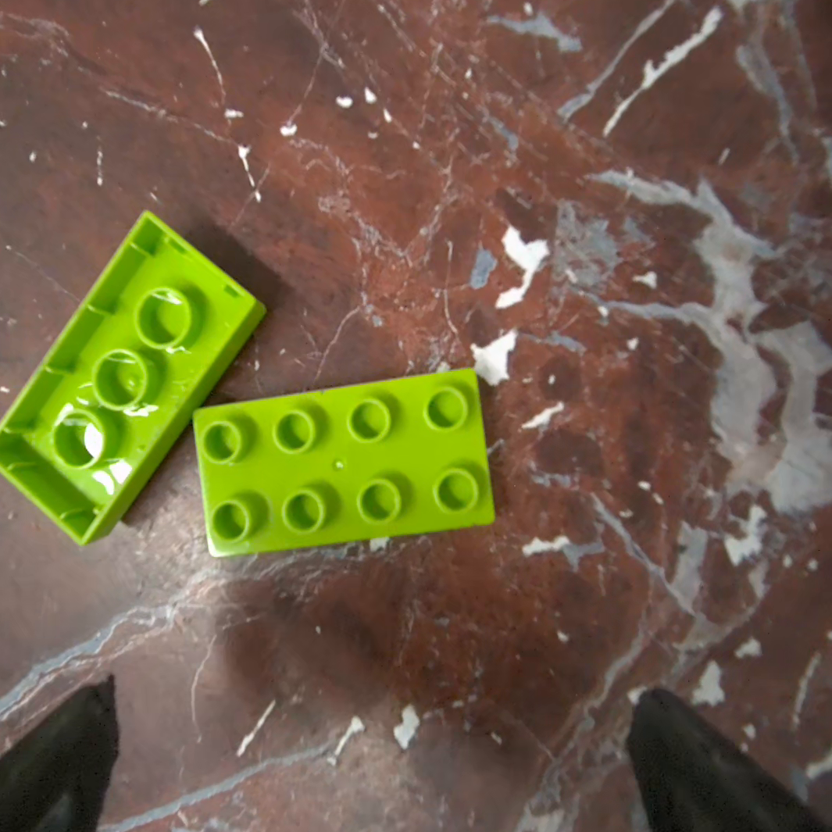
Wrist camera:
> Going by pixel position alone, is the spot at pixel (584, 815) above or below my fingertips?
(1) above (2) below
2
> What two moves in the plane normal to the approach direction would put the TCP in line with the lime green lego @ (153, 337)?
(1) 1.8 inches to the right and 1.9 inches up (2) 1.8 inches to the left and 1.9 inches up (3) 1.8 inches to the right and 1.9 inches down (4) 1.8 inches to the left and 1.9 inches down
2
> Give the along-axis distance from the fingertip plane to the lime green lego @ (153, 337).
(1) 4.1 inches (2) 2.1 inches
2
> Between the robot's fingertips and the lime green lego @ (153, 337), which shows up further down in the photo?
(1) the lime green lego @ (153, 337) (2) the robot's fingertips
2
